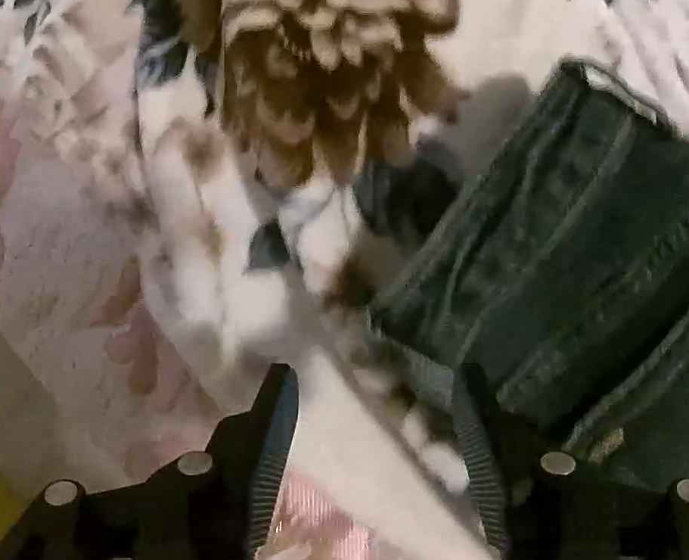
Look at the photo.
At what distance from the camera does the spot at pixel column 501, row 9 appear? [centimeters] Format: JSON
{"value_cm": 21.7}

I want to know how far the spot at pixel column 172, row 418 is from the spot at pixel column 356, row 158. [centimeters] Format: JSON
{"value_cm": 14.2}

does the camera sit more than 11 centimeters from the spot at pixel column 356, row 158
Format: JSON
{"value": true}

Estimate depth: the spot at pixel column 90, row 127. [centimeters] Format: JSON
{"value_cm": 20.1}

How far away from the viewer does the spot at pixel column 273, row 266 sit? [centimeters] Format: JSON
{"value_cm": 19.5}

How far from the camera would you say the spot at pixel column 269, row 79 is? [centimeters] Format: JSON
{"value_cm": 19.1}

